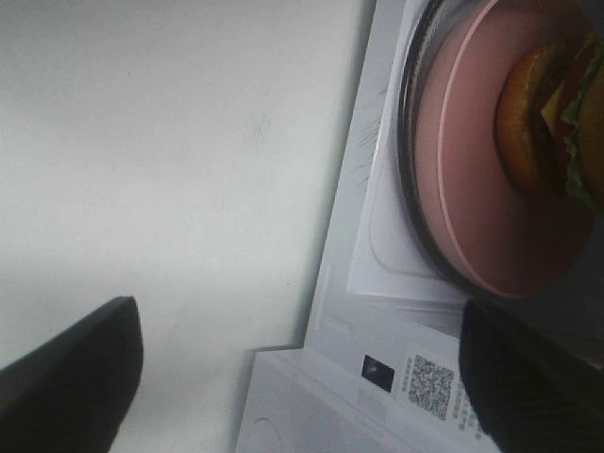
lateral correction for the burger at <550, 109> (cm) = right by 15
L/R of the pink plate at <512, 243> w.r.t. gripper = right
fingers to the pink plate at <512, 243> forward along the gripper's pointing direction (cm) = 20
